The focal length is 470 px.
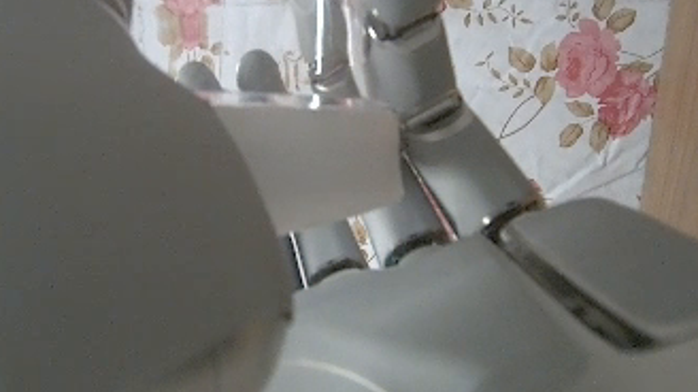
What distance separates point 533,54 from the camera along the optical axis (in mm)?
457

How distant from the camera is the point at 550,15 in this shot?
1.478 feet

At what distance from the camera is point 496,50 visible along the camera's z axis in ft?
1.504

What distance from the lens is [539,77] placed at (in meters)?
0.461

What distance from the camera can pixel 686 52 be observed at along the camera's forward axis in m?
0.421
